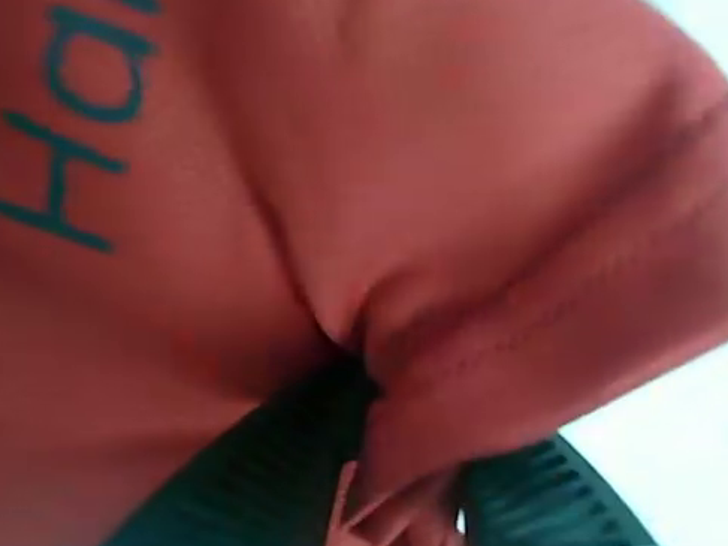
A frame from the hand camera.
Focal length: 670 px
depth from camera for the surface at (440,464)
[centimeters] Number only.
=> 10.3
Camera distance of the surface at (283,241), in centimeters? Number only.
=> 10.5
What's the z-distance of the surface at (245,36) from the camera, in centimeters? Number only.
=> 8.9
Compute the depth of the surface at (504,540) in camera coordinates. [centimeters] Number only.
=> 8.4
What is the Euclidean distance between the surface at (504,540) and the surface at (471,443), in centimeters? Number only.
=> 1.9
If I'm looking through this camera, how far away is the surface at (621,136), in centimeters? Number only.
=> 9.0
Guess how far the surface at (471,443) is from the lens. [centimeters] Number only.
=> 10.1
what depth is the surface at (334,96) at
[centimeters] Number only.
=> 9.2
